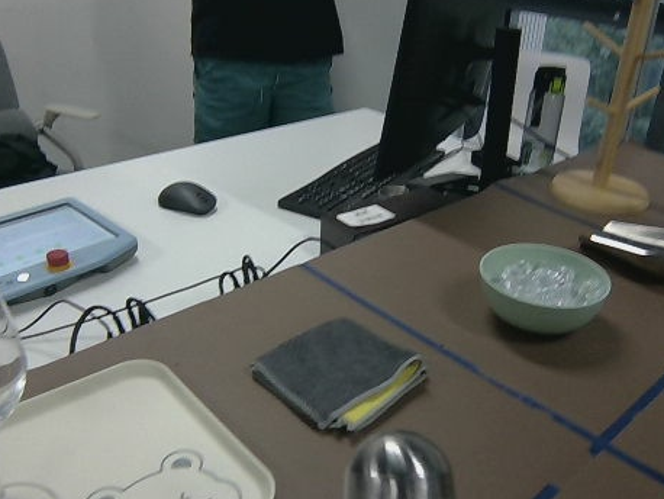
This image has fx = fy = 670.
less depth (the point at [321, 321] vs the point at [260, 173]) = the point at [321, 321]
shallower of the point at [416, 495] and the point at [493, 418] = the point at [416, 495]
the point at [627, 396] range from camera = 620 millimetres
